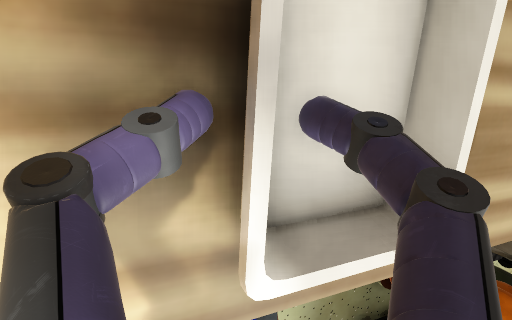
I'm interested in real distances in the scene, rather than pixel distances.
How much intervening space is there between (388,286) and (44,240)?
2030 mm

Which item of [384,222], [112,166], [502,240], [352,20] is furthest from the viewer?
[502,240]

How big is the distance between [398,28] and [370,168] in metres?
0.108

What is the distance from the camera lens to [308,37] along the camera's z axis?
160 mm

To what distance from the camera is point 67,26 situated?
12.1cm

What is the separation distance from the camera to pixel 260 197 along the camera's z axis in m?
0.136

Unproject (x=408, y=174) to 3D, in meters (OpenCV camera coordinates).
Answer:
(0.041, 0.004, 0.096)

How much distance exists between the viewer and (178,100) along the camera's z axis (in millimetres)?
122

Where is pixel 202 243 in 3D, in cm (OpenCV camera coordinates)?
(-2.6, 4.0, 17.2)

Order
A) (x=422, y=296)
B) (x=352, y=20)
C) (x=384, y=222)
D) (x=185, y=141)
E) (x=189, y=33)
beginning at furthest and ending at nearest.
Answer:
1. (x=384, y=222)
2. (x=352, y=20)
3. (x=189, y=33)
4. (x=185, y=141)
5. (x=422, y=296)

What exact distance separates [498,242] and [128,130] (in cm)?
32.7

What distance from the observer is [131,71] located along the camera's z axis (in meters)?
0.135

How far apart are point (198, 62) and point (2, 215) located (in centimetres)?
9.3

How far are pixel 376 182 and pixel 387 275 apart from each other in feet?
0.549

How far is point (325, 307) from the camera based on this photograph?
1.734 metres

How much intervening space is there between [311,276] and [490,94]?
181mm

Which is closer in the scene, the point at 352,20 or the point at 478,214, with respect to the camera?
the point at 478,214

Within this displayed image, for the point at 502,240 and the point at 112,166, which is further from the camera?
the point at 502,240

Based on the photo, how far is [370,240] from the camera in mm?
187

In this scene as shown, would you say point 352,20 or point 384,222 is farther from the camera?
point 384,222

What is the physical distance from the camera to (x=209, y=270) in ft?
0.584

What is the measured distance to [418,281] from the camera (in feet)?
0.225

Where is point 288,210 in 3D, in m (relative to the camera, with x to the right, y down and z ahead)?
(0.017, 0.026, 0.184)
